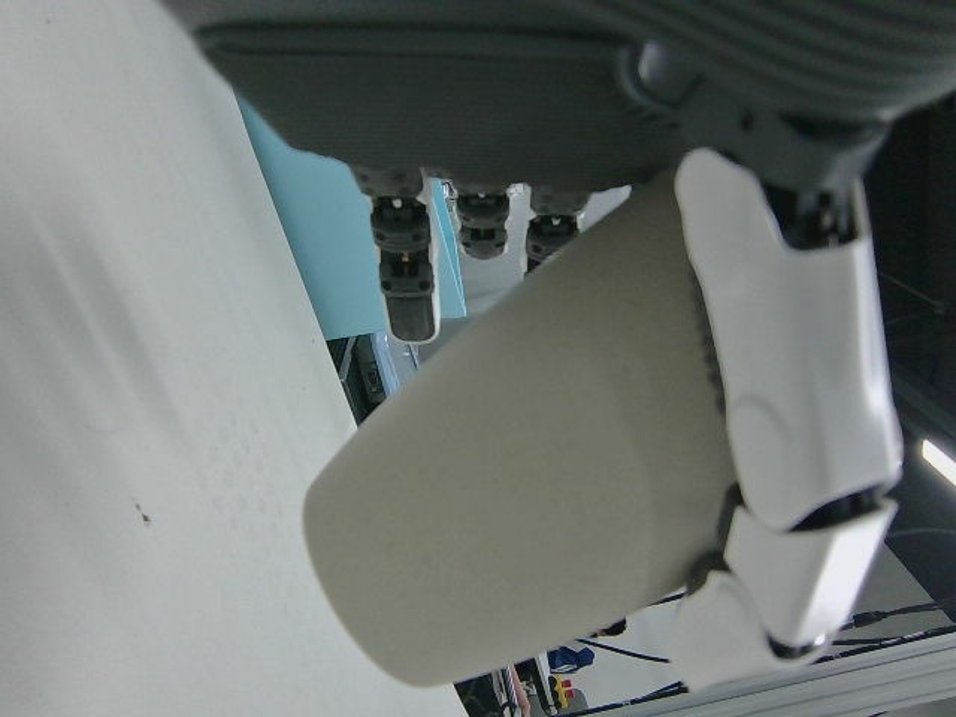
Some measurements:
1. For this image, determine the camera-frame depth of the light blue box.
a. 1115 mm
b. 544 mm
b
